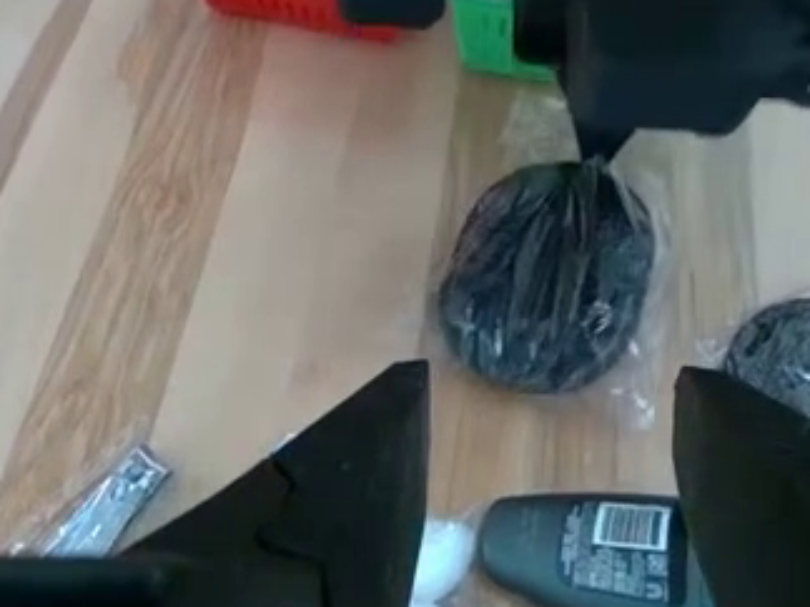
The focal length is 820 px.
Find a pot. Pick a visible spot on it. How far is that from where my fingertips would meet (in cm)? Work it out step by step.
Where the fingertips would meet: pixel (555, 390), depth ≈ 10.9 cm
Pot: pixel (547, 279), depth ≈ 28.9 cm
Forward = object depth - fingertip depth = 28.9 - 10.9 = 18.0 cm
Right of the fingertips ≈ 1.5 cm
Down from the fingertips ≈ -0.9 cm
Straight-line distance = √(forward² + right² + down²) = √(18.0² + 1.5² + (-0.9)²) = 18.1 cm
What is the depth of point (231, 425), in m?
0.29
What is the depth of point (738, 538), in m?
0.08
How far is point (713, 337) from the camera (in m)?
0.31
